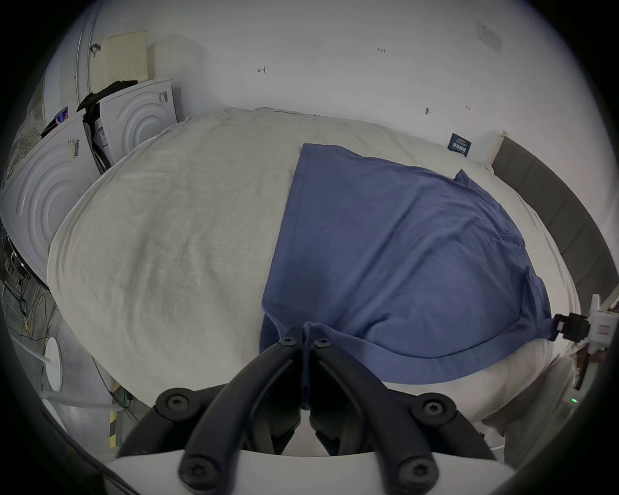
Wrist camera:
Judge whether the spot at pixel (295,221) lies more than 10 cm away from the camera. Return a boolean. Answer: True
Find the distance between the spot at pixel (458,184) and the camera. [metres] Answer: I'd say 0.361 m.
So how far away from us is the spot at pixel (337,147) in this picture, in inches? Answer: Somewhere near 15.8 in.
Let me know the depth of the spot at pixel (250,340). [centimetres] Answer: Depth: 14.7 cm.
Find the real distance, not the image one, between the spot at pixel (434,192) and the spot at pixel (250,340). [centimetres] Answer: I'd say 42.6 cm.
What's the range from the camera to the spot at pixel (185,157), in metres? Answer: Estimated at 0.364 m.
